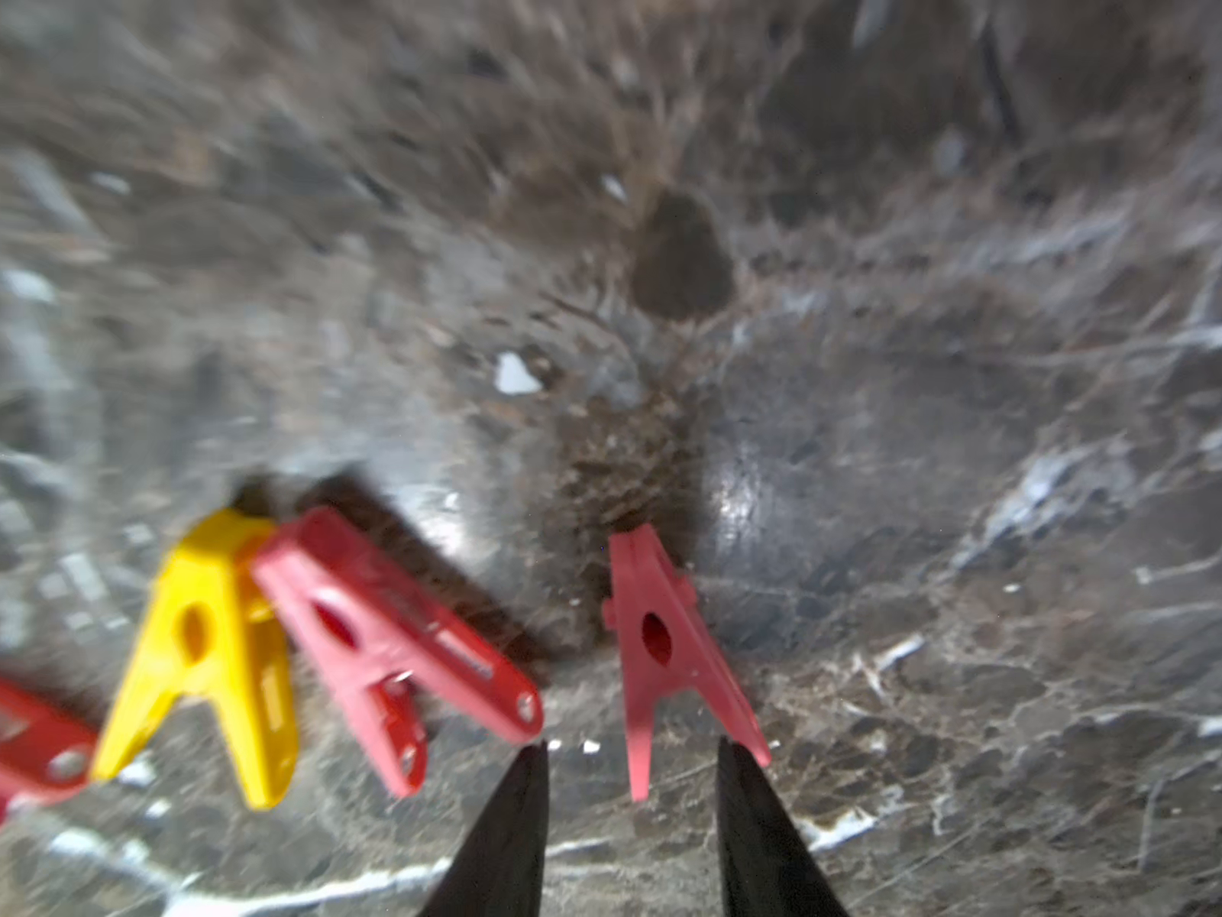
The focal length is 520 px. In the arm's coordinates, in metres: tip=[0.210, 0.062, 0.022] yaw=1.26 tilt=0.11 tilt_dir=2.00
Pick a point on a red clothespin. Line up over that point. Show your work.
Red clothespin: pixel (656, 635)
Going straight down, the gripper lands at: (629, 745)
Gap right in the picture: about 0.004 m
Gap up in the picture: about 0.022 m
Picture right, in the arm's axes = (cos(yaw), sin(yaw)) = (cos(1.26), sin(1.26)) = (0.306, 0.952)
Picture up, in the arm's axes = (-sin(yaw), cos(yaw)) = (-0.952, 0.306)
Move = gap right * picture right + gap up * picture up = 0.004 * (0.306, 0.952) + 0.022 * (-0.952, 0.306) = (-0.020, 0.011) m
New position = tip + move = (0.210, 0.062) + (-0.020, 0.011) = (0.190, 0.073) m
Length of the move = sqrt((-0.020)^2 + 0.011^2) = 0.023 m
Lined up to begin with (within 0.02 m)? 0.023 >= 0.02, so no
